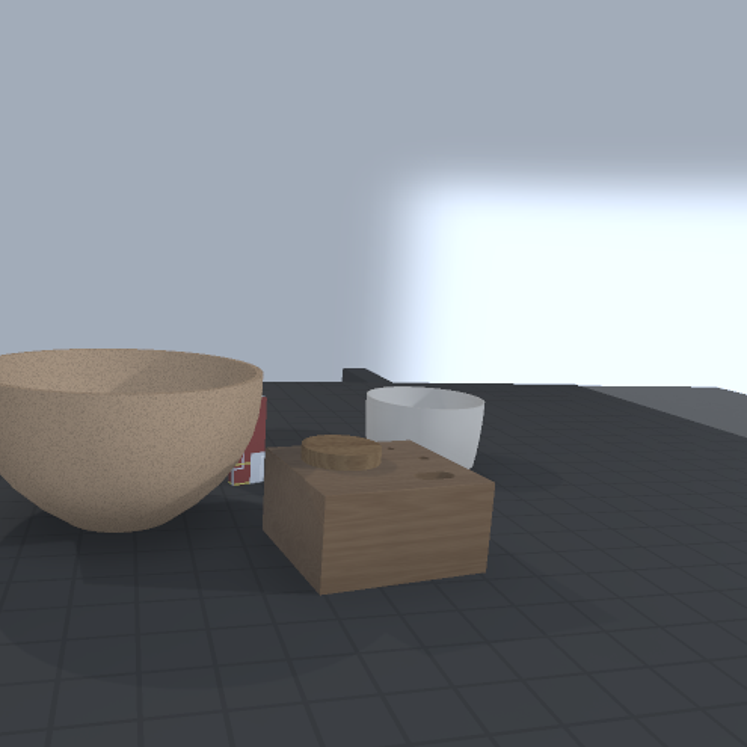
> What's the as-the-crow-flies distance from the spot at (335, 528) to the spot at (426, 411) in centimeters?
25.2 cm
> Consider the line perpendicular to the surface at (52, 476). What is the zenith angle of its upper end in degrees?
64 deg
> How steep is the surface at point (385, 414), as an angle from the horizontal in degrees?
88 deg
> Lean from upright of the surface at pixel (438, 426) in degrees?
2 deg
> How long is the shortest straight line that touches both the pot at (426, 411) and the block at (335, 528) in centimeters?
10.9 cm
